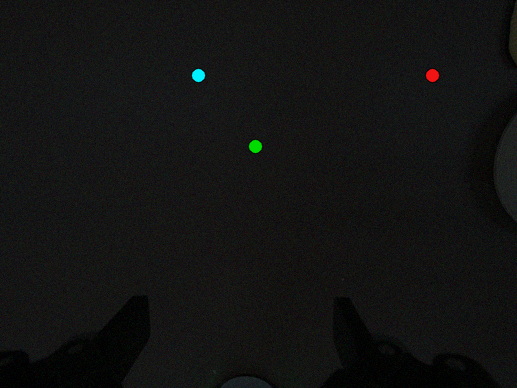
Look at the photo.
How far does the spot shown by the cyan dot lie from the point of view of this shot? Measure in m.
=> 0.572
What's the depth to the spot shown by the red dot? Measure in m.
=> 0.559
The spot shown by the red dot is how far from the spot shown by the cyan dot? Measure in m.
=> 0.424
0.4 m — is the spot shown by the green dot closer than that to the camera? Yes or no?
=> no
